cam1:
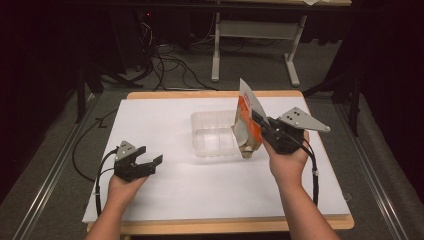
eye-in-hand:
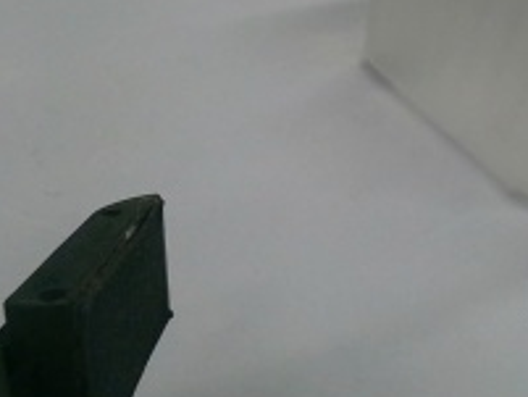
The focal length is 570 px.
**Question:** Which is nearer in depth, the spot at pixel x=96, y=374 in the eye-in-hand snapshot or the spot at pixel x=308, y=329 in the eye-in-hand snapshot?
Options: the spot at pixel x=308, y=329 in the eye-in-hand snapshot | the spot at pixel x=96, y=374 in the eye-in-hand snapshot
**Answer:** the spot at pixel x=96, y=374 in the eye-in-hand snapshot

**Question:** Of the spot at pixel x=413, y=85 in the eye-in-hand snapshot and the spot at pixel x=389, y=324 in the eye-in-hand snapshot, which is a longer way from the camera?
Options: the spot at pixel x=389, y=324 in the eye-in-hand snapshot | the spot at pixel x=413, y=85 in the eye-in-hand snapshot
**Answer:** the spot at pixel x=413, y=85 in the eye-in-hand snapshot

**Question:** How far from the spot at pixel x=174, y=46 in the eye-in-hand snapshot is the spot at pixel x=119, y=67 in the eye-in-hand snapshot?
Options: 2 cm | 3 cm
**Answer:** 3 cm

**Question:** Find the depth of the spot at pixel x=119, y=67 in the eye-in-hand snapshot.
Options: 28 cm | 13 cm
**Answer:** 28 cm

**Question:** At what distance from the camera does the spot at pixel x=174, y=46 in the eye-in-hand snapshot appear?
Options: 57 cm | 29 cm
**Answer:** 29 cm

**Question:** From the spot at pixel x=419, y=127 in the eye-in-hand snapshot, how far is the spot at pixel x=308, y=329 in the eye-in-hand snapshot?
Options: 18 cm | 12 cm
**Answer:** 12 cm

